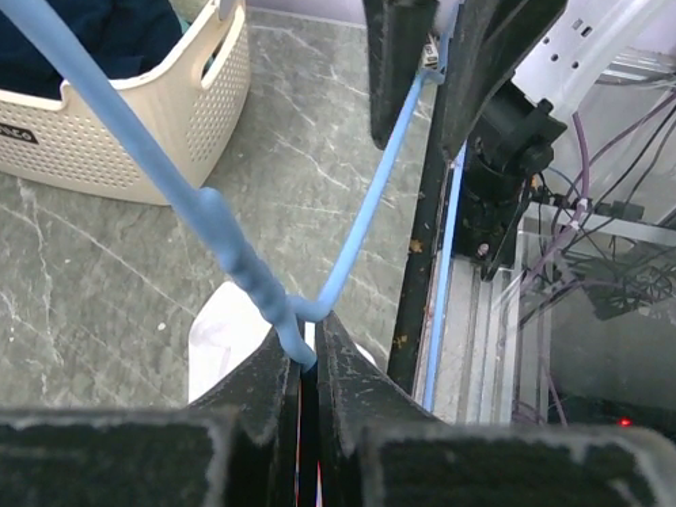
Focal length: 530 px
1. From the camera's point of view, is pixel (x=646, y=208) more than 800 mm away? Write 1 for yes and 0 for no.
1
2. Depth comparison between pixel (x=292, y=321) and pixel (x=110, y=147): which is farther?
pixel (x=110, y=147)
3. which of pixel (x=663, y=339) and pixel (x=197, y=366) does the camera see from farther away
pixel (x=663, y=339)
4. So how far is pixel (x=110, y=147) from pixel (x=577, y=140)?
~559 mm
